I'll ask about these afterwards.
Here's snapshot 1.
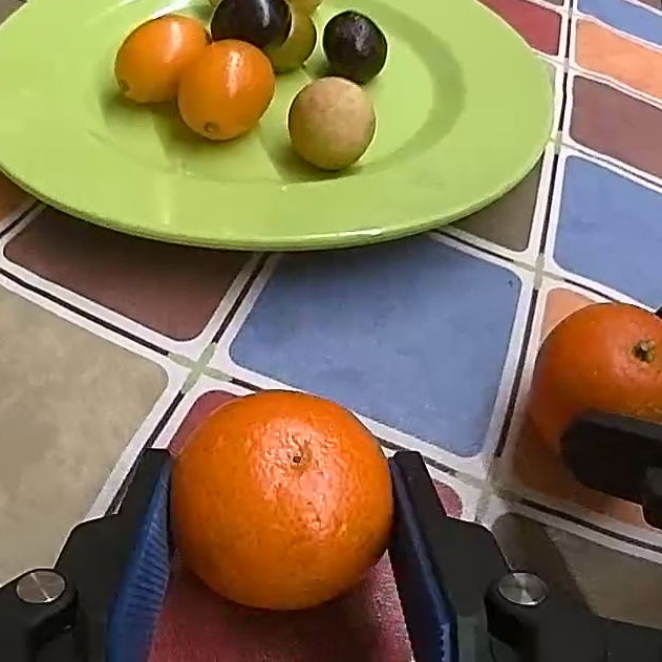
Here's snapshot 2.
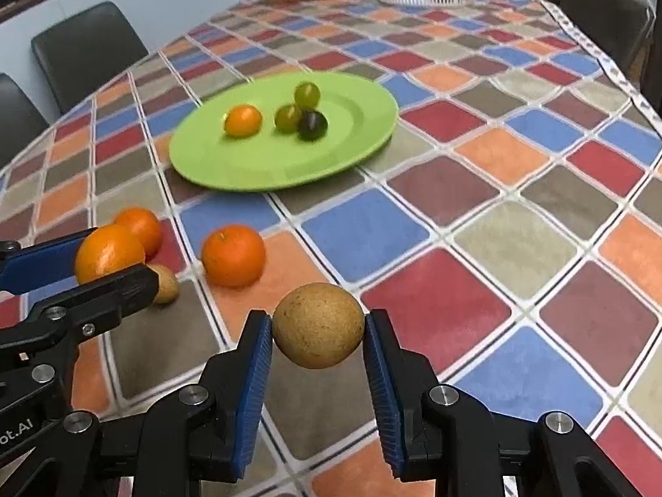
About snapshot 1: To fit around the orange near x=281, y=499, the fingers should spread 0.036 metres.
